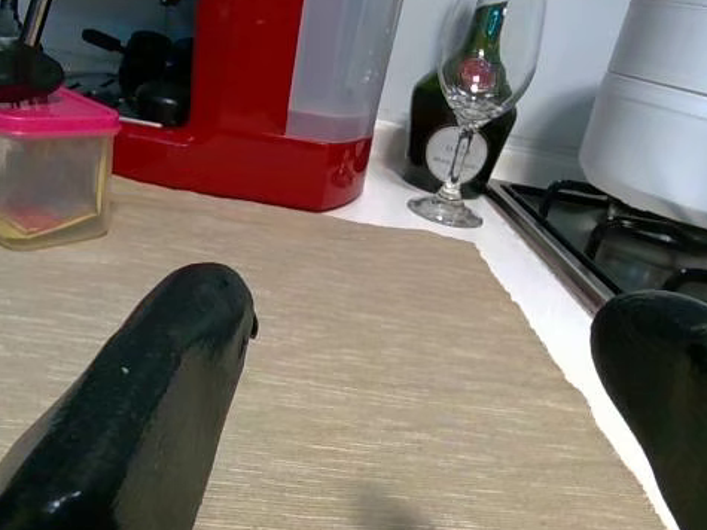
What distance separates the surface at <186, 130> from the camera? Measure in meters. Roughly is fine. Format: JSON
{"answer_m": 0.43}
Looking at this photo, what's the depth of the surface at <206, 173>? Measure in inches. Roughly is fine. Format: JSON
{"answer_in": 17}
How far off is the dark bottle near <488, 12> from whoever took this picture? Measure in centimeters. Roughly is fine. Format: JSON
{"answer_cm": 47}
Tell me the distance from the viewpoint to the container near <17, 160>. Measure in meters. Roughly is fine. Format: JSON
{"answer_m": 0.29}
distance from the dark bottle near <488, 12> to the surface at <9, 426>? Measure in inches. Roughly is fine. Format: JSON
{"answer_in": 17}
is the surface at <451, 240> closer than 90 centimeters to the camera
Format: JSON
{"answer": true}
